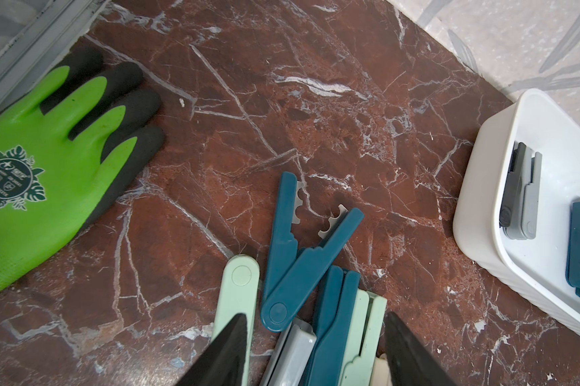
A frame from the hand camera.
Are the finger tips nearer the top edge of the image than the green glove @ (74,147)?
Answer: no
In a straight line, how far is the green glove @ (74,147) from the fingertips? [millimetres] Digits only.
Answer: 227
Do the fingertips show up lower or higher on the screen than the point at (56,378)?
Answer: higher
